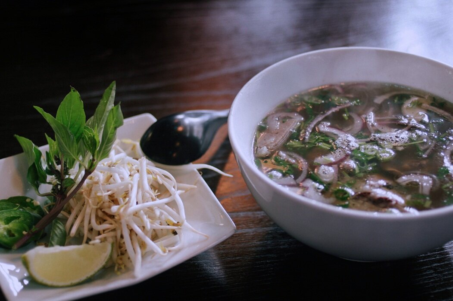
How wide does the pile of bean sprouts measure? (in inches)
Probably around 3.8 inches.
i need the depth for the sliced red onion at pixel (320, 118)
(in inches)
It's about 19.3 inches away.
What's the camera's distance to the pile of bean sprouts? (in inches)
Somewhere near 17.5 inches.
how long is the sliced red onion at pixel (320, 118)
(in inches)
I'd put the sliced red onion at pixel (320, 118) at 1.8 inches.
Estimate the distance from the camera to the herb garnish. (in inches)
Depth: 17.8 inches.
